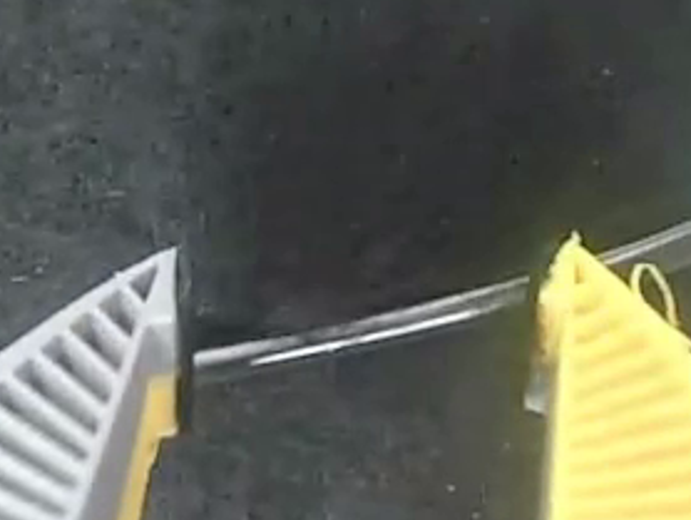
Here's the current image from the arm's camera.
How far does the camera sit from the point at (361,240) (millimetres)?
Close to 133 millimetres.
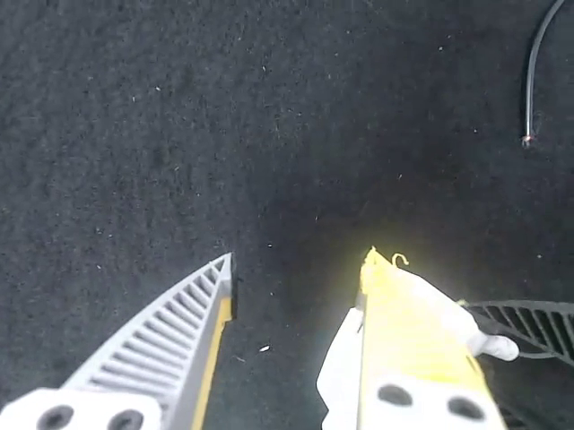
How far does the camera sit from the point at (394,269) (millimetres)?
Close to 114 millimetres.
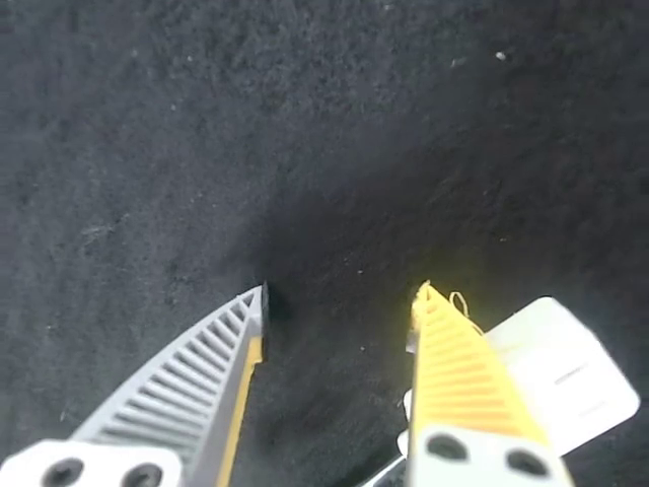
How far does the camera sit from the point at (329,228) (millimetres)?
Close to 115 millimetres.
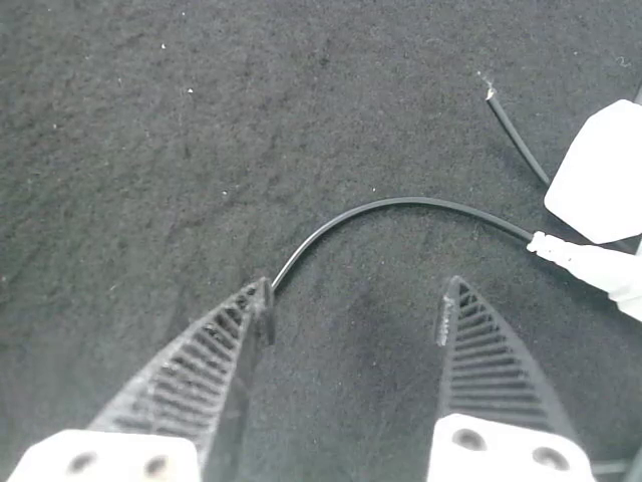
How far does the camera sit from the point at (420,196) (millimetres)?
Close to 181 millimetres.
